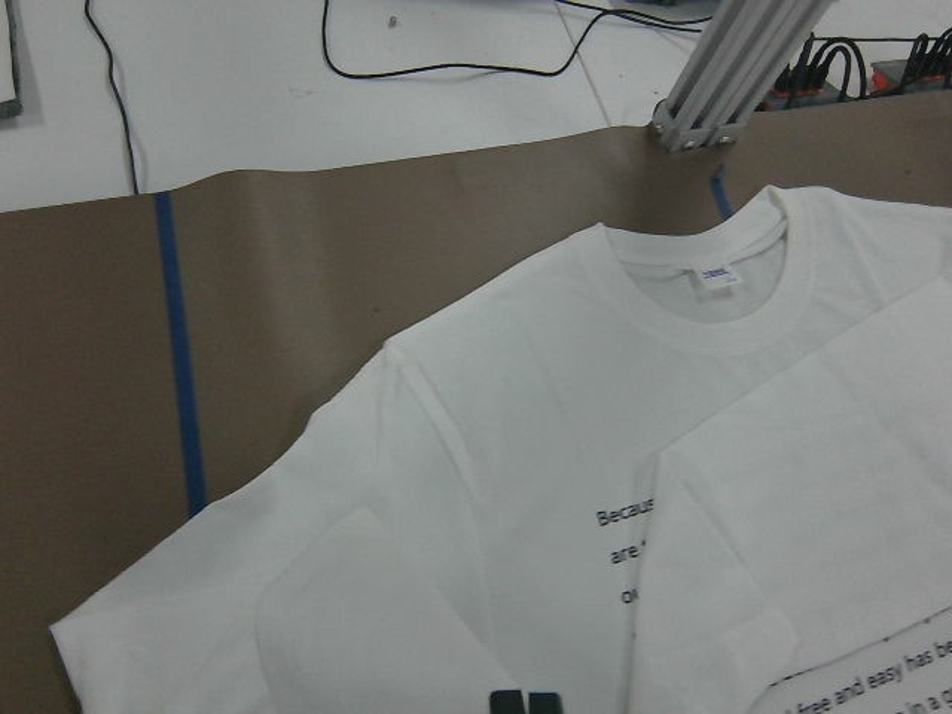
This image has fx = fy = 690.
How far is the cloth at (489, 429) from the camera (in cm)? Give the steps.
Real span ≈ 21.5 cm
Endpoints: (404, 330), (636, 600)
Span in the image = √((636 − 404)² + (600 − 330)²) = 356 px
Depth = focal length × real span ÷ span in the image = 690 × 21.5 ÷ 356 = 41.7 cm
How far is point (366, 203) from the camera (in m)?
0.471
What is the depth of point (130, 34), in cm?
60.5
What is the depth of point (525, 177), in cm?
50.7
